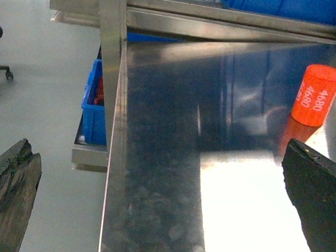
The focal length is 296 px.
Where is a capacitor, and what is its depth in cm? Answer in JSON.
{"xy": [316, 94], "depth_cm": 42.2}
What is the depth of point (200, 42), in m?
0.744
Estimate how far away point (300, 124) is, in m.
0.455
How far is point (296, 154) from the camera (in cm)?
9.3
